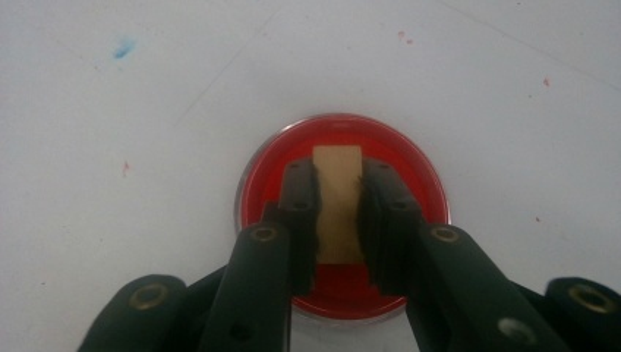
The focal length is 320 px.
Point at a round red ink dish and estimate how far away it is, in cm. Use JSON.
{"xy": [343, 299], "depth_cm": 10.6}
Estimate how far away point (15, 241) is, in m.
0.120
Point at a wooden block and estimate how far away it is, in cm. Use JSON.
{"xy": [337, 159], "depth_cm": 9.6}
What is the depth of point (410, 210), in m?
0.073
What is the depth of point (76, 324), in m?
0.113
